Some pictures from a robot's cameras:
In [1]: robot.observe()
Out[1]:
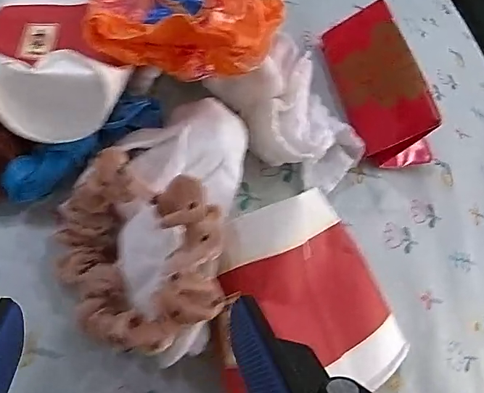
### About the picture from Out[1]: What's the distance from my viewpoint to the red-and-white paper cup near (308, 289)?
0.166 m

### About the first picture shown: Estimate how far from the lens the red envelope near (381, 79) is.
0.245 m

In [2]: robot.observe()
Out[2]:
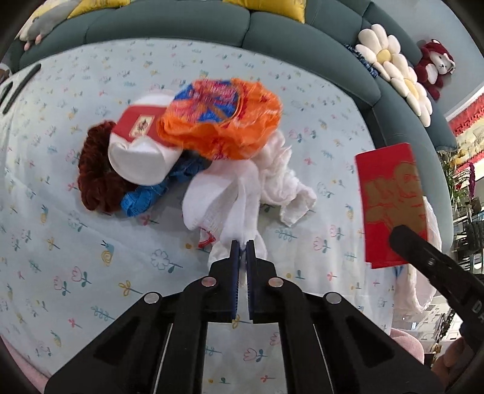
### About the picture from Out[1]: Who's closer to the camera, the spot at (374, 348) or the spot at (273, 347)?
the spot at (273, 347)

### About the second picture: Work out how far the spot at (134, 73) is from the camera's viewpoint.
0.195 m

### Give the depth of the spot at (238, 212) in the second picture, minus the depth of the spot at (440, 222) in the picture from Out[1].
-0.129 m

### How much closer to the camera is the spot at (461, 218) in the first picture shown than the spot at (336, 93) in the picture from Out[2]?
0.056 m

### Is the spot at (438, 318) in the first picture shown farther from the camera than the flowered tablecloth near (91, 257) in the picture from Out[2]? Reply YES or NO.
YES

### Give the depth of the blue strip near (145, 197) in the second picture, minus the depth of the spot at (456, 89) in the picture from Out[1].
-0.184 m

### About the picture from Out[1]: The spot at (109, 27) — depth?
0.156 m

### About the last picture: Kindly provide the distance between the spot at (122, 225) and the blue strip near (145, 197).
0.036 m

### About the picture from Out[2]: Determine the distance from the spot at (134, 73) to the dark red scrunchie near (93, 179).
0.186 m

